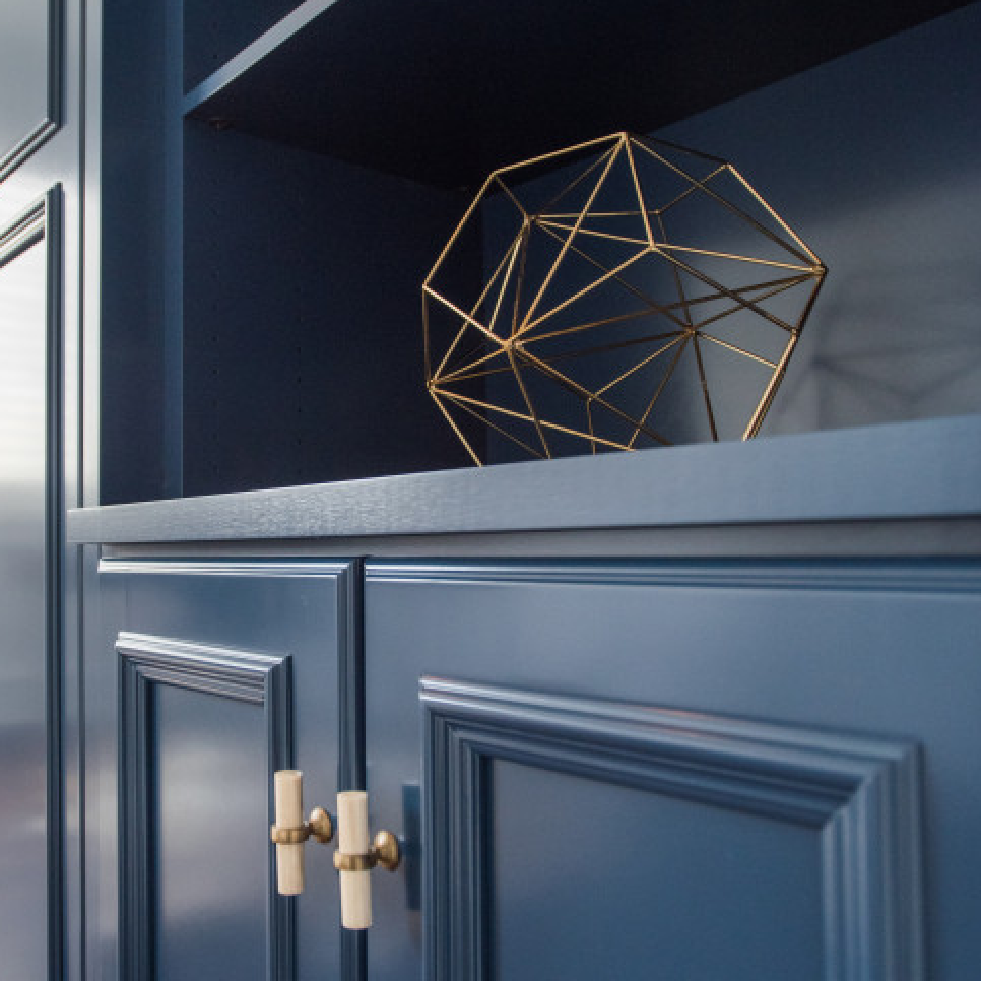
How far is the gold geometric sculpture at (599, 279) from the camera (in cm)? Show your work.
Endpoints: (422, 291), (821, 291)
Real size ≈ 35.7 cm
Size in pixels = 821 - 422 = 399 px
Focal length ≈ 1090 px
Distance = focal length × real size / size in pixels = 1090 × 35.7 / 399 = 97.5 cm
